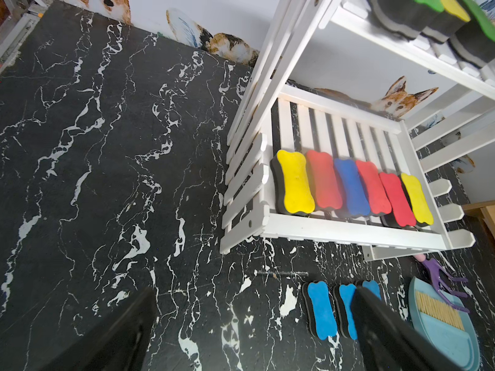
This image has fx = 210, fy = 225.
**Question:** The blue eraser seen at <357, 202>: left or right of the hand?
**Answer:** Right, that's it.

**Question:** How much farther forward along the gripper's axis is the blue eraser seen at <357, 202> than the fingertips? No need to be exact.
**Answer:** I'd say 0.14 meters.

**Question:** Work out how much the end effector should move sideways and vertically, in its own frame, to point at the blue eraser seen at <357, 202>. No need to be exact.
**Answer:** It's 0.12 meters right and 0.04 meters down in the gripper's frame.

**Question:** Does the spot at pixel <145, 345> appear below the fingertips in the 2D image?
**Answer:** Yes.

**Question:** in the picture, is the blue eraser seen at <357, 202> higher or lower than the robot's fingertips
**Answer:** The blue eraser seen at <357, 202> is higher in the picture.

